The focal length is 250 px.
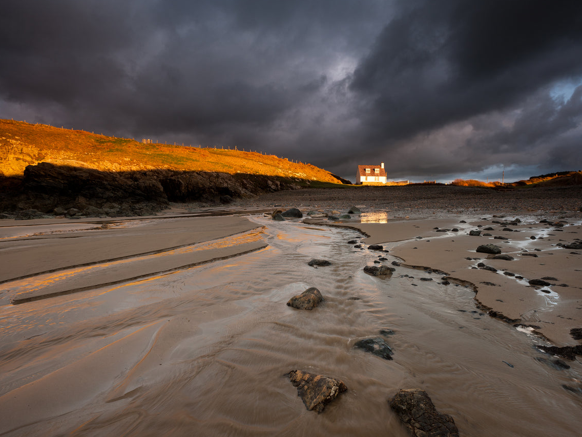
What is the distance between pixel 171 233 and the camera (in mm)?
11267

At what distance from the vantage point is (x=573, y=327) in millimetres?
2923

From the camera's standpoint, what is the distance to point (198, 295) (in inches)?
183

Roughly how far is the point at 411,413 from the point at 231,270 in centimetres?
484

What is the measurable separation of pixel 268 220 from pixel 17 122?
4742cm

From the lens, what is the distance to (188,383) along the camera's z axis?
2524 mm

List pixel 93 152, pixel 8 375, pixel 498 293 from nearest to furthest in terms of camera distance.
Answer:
pixel 8 375 < pixel 498 293 < pixel 93 152

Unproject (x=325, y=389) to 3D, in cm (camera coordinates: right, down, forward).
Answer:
(32, 152, 220)

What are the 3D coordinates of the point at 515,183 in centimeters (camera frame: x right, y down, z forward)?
(4158, -643, 4329)

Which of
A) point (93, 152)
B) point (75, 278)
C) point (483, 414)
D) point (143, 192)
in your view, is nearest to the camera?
point (483, 414)

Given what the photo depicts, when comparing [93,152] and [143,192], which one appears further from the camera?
[93,152]

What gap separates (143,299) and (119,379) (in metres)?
2.09

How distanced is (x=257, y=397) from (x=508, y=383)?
7.79ft

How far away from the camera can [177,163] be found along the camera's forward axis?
3827 cm

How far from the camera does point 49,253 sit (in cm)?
778

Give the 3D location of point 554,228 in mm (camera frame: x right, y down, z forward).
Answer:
(10490, 403, 9212)

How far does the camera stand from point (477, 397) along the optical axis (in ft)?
6.92

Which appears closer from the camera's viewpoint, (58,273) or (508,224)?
(58,273)

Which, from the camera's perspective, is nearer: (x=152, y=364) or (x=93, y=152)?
(x=152, y=364)

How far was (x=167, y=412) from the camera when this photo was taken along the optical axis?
7.17 feet

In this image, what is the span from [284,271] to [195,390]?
3.62m

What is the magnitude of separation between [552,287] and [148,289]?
733 centimetres

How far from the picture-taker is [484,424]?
1.83 metres
